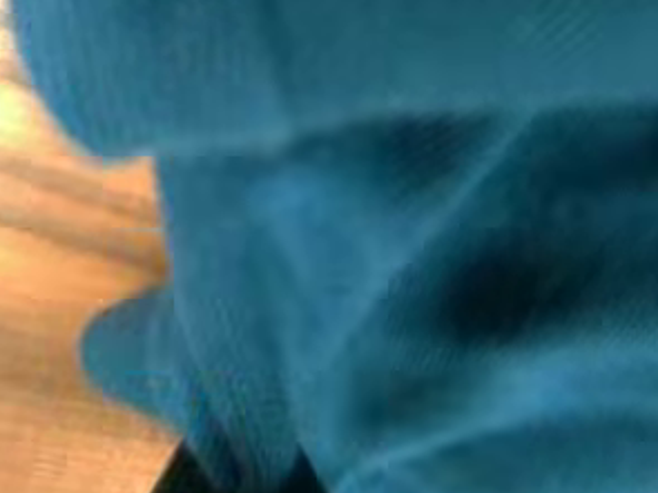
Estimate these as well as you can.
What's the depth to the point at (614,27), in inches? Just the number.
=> 2.8
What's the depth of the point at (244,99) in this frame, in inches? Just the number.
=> 2.8
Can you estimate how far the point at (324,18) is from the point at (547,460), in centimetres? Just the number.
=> 7.8
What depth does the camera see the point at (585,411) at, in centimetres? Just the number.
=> 11.0
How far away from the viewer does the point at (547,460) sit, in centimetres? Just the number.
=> 11.4
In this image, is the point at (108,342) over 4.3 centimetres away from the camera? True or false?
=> true
